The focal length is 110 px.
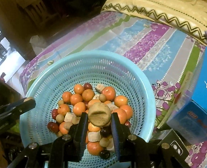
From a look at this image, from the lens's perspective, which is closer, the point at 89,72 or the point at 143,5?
the point at 89,72

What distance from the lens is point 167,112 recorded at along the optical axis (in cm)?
27.0

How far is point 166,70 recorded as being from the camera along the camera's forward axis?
354mm

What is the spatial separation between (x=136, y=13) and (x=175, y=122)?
0.740 metres

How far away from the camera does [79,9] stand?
94.3cm

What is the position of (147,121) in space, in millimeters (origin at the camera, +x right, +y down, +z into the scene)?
(81, 68, 181)

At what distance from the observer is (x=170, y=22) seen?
48.9 cm

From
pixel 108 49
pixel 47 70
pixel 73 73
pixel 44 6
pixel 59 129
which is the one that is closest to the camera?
pixel 59 129

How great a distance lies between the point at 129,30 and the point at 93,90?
395 millimetres

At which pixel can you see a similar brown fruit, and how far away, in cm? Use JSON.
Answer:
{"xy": [99, 114], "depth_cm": 11.1}

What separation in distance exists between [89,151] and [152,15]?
758 mm

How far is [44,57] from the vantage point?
0.551 meters

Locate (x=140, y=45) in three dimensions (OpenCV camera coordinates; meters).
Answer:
(0.165, -0.174, 0.459)

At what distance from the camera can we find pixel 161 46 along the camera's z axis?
430 mm

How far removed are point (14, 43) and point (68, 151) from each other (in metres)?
1.621

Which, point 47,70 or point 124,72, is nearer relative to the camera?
point 124,72

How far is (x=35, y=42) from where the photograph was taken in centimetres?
112.2

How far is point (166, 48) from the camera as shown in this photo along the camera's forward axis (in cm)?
41.5
